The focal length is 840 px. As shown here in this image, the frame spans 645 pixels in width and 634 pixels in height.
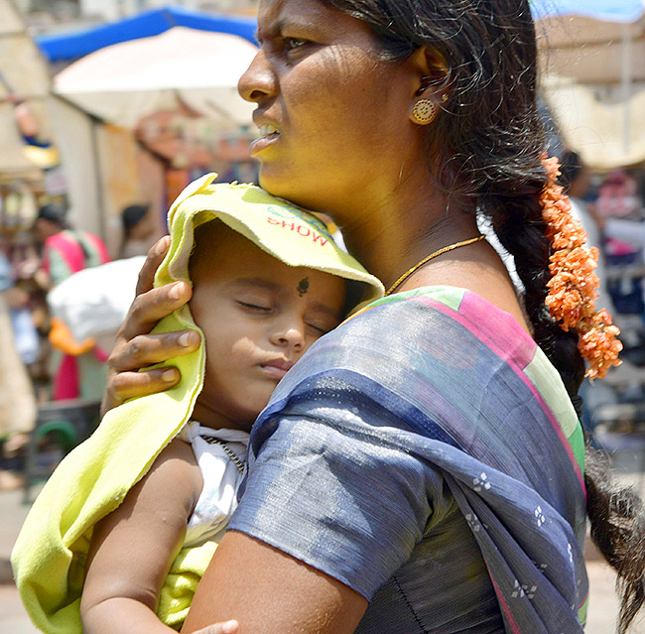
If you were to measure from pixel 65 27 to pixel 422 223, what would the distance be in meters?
9.30

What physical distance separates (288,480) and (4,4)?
7842 mm

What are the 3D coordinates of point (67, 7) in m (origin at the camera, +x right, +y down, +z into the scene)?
(-3.13, -3.81, 10.36)

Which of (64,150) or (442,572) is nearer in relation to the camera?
(442,572)

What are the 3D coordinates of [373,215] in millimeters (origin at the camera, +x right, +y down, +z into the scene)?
(97, -191, 1591)

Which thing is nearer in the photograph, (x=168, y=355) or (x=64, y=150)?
(x=168, y=355)

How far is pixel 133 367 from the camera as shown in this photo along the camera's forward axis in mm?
1605

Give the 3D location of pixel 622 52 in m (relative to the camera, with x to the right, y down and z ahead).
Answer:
(2.52, -2.23, 7.08)

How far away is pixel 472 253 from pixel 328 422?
473 mm

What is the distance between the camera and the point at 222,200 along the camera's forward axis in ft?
5.05

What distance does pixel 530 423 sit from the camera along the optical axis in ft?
4.25

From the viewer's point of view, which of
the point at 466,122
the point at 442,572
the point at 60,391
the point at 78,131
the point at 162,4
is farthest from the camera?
the point at 162,4

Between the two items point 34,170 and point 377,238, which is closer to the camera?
point 377,238

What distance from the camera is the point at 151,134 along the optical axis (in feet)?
23.9

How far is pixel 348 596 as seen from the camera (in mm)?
1128

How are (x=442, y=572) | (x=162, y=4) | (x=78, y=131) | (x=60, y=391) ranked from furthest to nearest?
(x=162, y=4) > (x=78, y=131) > (x=60, y=391) > (x=442, y=572)

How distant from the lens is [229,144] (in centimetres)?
721

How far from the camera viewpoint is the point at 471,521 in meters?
1.19

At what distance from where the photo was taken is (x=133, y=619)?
4.09ft

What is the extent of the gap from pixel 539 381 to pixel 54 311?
4.68 metres

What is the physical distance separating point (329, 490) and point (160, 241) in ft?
2.45

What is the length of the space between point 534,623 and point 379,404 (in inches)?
16.2

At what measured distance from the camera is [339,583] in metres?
1.12
